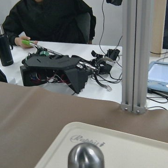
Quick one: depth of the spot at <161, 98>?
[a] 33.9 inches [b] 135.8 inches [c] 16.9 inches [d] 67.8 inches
[a] 33.9 inches
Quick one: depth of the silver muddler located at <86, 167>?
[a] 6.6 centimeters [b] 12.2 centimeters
[b] 12.2 centimeters
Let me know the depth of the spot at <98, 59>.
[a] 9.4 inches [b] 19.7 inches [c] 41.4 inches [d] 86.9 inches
[c] 41.4 inches
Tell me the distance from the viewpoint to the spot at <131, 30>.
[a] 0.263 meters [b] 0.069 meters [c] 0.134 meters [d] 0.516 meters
[d] 0.516 meters
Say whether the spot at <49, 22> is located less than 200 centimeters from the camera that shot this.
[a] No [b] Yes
[b] Yes
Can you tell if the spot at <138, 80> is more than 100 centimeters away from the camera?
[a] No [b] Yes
[a] No
